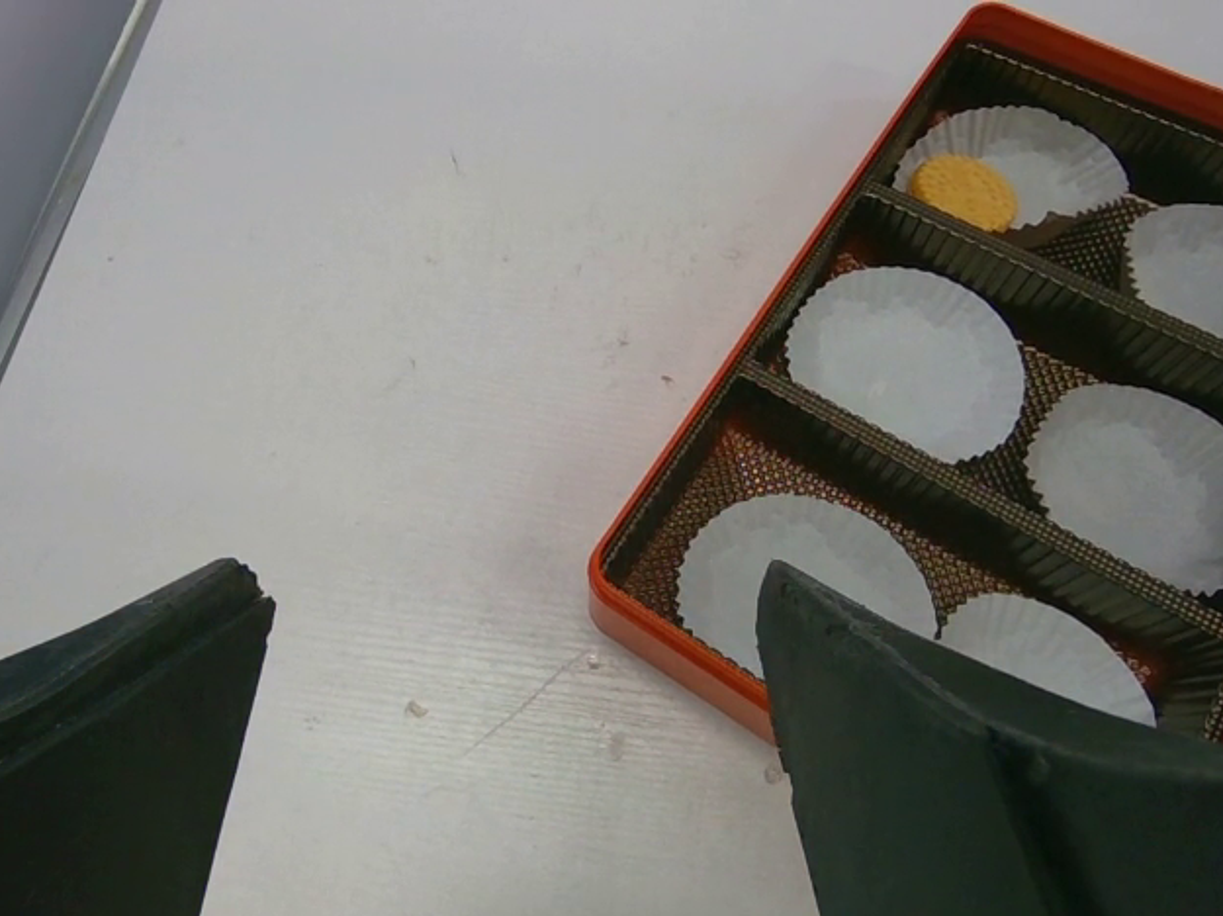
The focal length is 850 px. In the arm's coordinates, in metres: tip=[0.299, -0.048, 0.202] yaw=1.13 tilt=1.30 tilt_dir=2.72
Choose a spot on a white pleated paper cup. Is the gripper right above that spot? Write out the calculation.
White pleated paper cup: at (1137, 468)
Spot straight below the gripper: (543, 725)
Gap right in the picture ≈ 0.239 m
Gap up in the picture ≈ 0.098 m
Picture right, in the arm's axes = (cos(yaw), sin(yaw)) = (cos(1.13), sin(1.13)) = (0.427, 0.904)
Picture up, in the arm's axes = (-sin(yaw), cos(yaw)) = (-0.904, 0.427)
Move = gap right × picture right + gap up × picture up = 0.239 × (0.427, 0.904) + 0.098 × (-0.904, 0.427) = (0.013, 0.258) m
New position = tip + move = (0.299, -0.048) + (0.013, 0.258) = (0.312, 0.210) m
Length of the move = √(0.013² + 0.258²) = 0.258 m
Lined up (within 0.02 m)? 0.258 ≥ 0.02, so no
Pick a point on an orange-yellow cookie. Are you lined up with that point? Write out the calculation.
Orange-yellow cookie: at (959, 184)
Spot straight below the gripper: (543, 725)
Gap right in the picture ≈ 0.188 m
Gap up in the picture ≈ 0.234 m
Picture right, in the arm's axes = (cos(yaw), sin(yaw)) = (cos(1.13), sin(1.13)) = (0.427, 0.904)
Picture up, in the arm's axes = (-sin(yaw), cos(yaw)) = (-0.904, 0.427)
Move = gap right × picture right + gap up × picture up = 0.188 × (0.427, 0.904) + 0.234 × (-0.904, 0.427) = (-0.131, 0.270) m
New position = tip + move = (0.299, -0.048) + (-0.131, 0.270) = (0.168, 0.222) m
Length of the move = √((-0.131)² + 0.270²) = 0.300 m
Lined up (within 0.02 m)? 0.300 ≥ 0.02, so no
